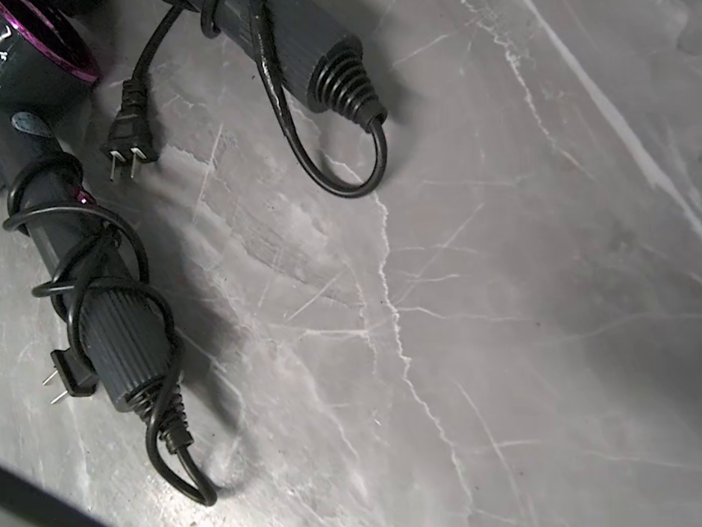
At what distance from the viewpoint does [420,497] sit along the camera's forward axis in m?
0.196

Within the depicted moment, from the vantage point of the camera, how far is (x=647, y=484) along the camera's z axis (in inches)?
7.02

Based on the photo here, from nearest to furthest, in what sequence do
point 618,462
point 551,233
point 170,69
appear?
point 618,462 < point 551,233 < point 170,69

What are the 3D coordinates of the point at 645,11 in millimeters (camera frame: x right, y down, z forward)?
(109, -86, 215)

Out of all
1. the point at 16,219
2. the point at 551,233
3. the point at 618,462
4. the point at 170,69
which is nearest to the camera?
the point at 618,462

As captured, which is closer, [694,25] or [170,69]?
[694,25]

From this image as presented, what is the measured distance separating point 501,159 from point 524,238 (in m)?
0.032

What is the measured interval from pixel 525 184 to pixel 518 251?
2.5 cm

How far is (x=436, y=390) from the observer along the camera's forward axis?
20.4cm

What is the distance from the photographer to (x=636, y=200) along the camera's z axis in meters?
0.200

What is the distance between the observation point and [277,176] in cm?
24.7

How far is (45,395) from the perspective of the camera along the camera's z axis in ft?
0.863

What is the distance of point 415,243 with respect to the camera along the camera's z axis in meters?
0.220

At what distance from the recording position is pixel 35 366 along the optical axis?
27.0 cm

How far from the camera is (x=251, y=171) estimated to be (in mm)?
252

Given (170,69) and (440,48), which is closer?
(440,48)

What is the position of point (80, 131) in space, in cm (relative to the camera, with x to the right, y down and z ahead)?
(-16.3, -7.4, 29.5)

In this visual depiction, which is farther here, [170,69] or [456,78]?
[170,69]

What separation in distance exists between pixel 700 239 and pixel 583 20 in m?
0.091

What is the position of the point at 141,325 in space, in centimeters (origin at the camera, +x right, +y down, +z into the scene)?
(-9.4, 2.6, 21.5)

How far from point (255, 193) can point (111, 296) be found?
82 mm

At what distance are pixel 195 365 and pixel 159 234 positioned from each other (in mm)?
71

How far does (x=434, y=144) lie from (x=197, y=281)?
12.7cm
